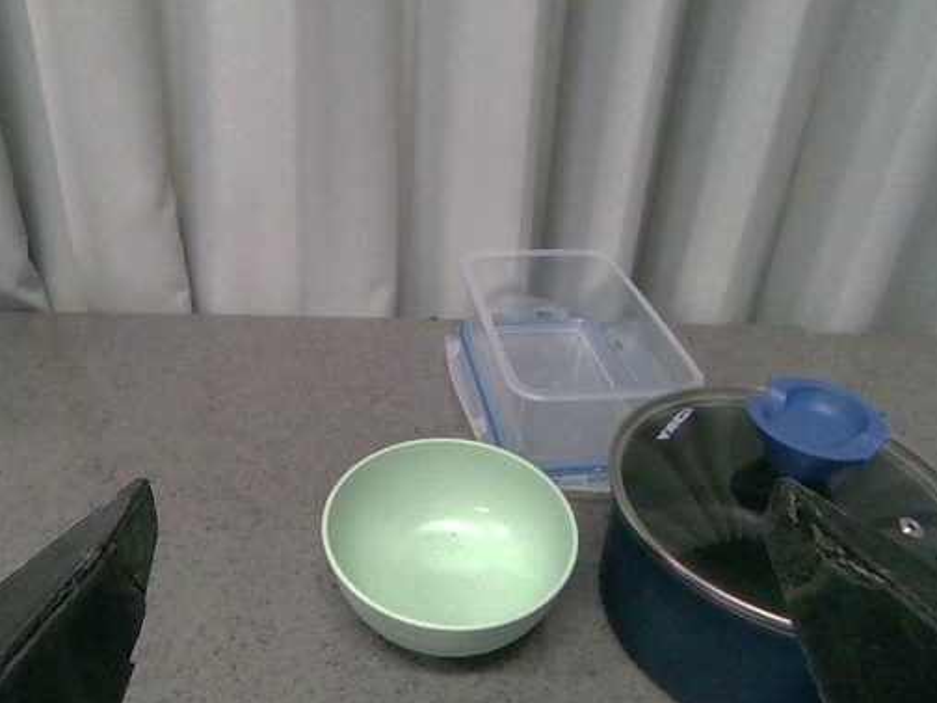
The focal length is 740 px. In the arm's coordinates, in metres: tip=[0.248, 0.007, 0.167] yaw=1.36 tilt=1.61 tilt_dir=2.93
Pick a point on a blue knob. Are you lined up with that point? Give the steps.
Blue knob: at (817, 423)
Spot straight below the gripper: below the picture
Error right in the picture: about 0.190 m
Error up in the picture: about 0.205 m
Picture right, in the arm's axes = (cos(yaw), sin(yaw)) = (cos(1.36), sin(1.36)) = (0.209, 0.978)
Picture up, in the arm's axes = (-sin(yaw), cos(yaw)) = (-0.978, 0.209)
Move = error right * picture right + error up * picture up = 0.190 * (0.209, 0.978) + 0.205 * (-0.978, 0.209) = (-0.161, 0.229) m
New position = tip + move = (0.248, 0.007) + (-0.161, 0.229) = (0.087, 0.236) m
Length of the move = sqrt((-0.161)^2 + 0.229^2) = 0.280 m
Lined up (within 0.02 m)? 0.280 >= 0.02, so no
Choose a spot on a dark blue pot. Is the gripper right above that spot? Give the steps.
Dark blue pot: at (720, 638)
Spot straight below the gripper: below the picture
Error right in the picture: about 0.136 m
Error up in the picture: about 0.145 m
Picture right, in the arm's axes = (cos(yaw), sin(yaw)) = (cos(1.36), sin(1.36)) = (0.209, 0.978)
Picture up, in the arm's axes = (-sin(yaw), cos(yaw)) = (-0.978, 0.209)
Move = error right * picture right + error up * picture up = 0.136 * (0.209, 0.978) + 0.145 * (-0.978, 0.209) = (-0.113, 0.163) m
New position = tip + move = (0.248, 0.007) + (-0.113, 0.163) = (0.135, 0.170) m
Length of the move = sqrt((-0.113)^2 + 0.163^2) = 0.198 m
Lined up (within 0.02 m)? 0.198 >= 0.02, so no
